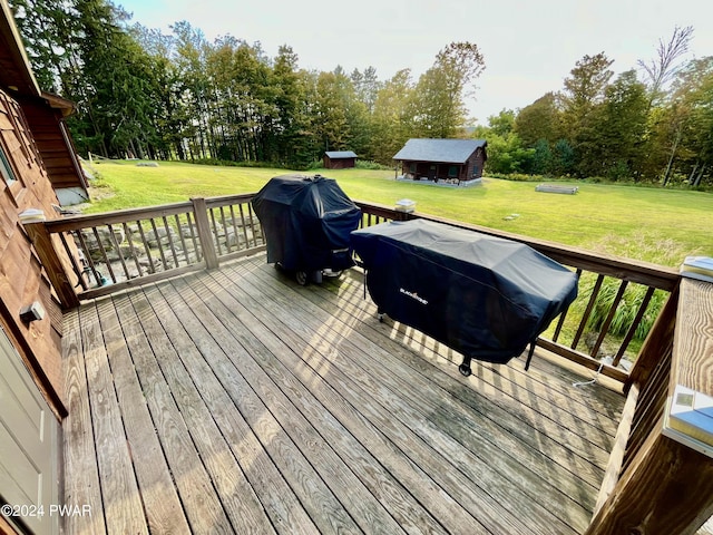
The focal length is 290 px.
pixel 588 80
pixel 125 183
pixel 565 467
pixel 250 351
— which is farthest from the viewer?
pixel 588 80

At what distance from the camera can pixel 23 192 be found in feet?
13.1

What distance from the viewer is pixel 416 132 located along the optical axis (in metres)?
29.2

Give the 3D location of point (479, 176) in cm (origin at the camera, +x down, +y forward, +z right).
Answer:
(-729, 2295, 989)

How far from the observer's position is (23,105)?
723cm

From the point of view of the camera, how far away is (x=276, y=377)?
2.27 metres

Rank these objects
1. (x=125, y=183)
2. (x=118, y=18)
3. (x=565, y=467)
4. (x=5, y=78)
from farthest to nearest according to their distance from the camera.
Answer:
(x=118, y=18) → (x=125, y=183) → (x=5, y=78) → (x=565, y=467)

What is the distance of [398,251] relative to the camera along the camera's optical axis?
2246mm

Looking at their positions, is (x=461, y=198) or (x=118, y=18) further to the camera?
(x=118, y=18)

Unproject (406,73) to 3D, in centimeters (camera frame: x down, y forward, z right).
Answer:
(-2004, 2945, 511)

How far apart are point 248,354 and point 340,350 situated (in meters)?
0.79

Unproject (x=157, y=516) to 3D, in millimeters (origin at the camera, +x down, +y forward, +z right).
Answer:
(1253, 1438, -1000)

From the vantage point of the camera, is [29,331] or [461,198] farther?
[461,198]

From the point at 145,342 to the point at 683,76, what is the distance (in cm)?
3351

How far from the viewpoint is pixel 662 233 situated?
901 cm

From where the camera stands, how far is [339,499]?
1511 millimetres

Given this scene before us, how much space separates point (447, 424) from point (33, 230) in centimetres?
398

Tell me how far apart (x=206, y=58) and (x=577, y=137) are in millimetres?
34644

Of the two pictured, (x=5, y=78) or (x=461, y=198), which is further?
(x=461, y=198)

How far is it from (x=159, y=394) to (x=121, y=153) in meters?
30.0

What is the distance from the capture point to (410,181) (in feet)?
72.4

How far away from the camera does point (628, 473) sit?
1.00 meters

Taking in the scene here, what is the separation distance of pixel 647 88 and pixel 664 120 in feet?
10.2
